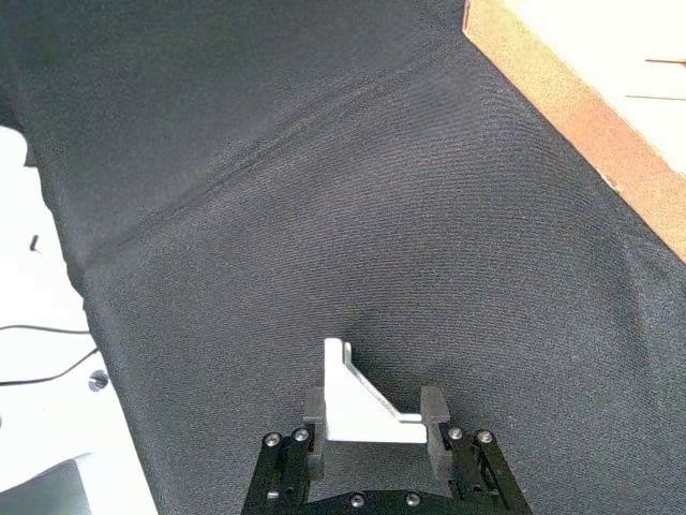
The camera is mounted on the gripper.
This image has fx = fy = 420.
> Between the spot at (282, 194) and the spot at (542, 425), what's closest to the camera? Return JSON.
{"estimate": "spot at (542, 425)"}
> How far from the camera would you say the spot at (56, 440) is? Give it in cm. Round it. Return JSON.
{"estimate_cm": 60}
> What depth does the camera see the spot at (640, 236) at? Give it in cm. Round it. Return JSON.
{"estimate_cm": 20}
